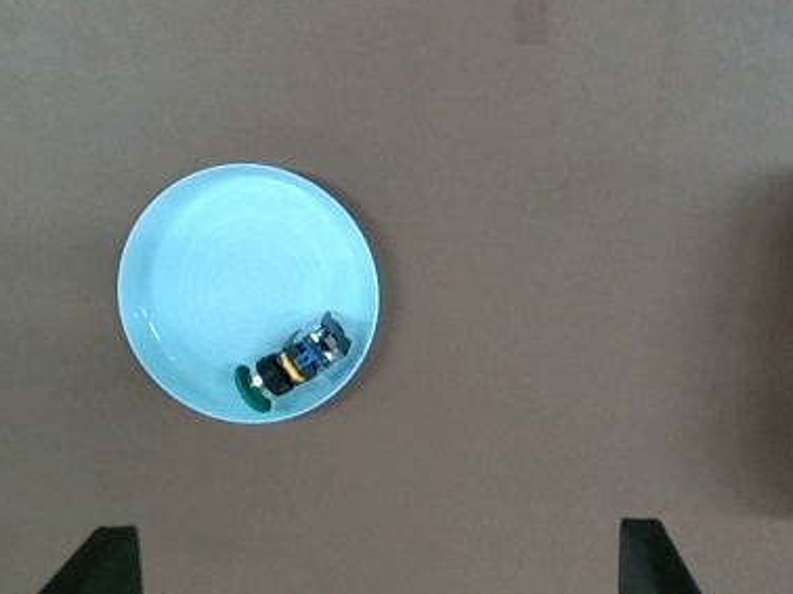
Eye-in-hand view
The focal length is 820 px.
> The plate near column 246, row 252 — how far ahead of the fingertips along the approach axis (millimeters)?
Approximately 416 mm
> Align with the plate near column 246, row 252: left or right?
Left
